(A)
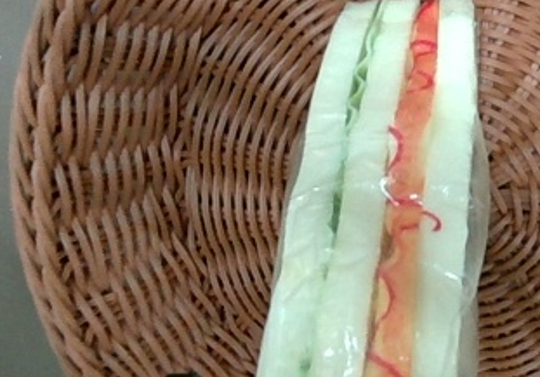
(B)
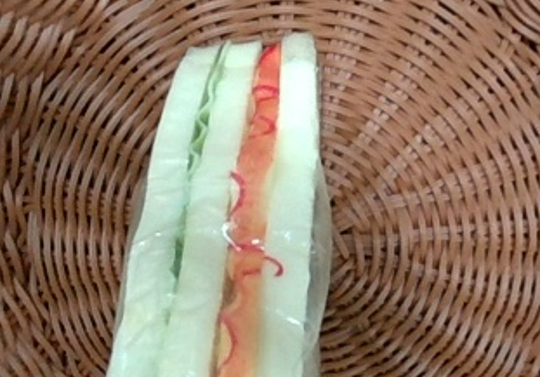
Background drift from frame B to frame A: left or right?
right
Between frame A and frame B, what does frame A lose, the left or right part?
right
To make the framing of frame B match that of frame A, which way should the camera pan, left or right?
left
